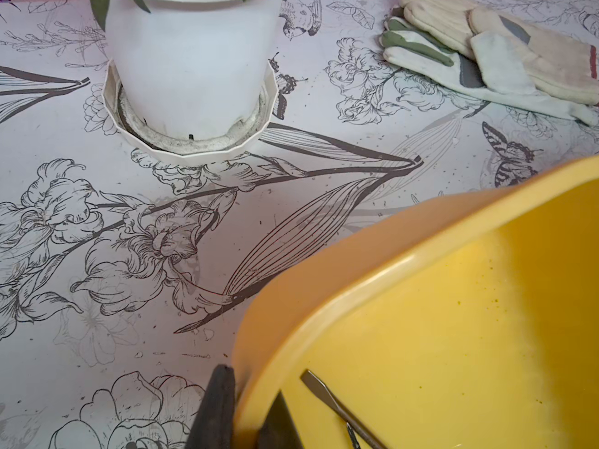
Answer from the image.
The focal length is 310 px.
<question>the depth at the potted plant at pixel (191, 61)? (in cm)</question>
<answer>Roughly 19.3 cm from the viewpoint.</answer>
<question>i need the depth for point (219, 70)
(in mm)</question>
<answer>Depth: 208 mm.</answer>
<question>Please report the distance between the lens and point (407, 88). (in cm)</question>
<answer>36.9 cm or so.</answer>
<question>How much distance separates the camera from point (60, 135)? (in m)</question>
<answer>Approximately 0.241 m.</answer>
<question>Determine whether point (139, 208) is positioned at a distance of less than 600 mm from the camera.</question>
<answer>yes</answer>
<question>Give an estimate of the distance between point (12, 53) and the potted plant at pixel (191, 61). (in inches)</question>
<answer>I'd say 9.4 in.</answer>
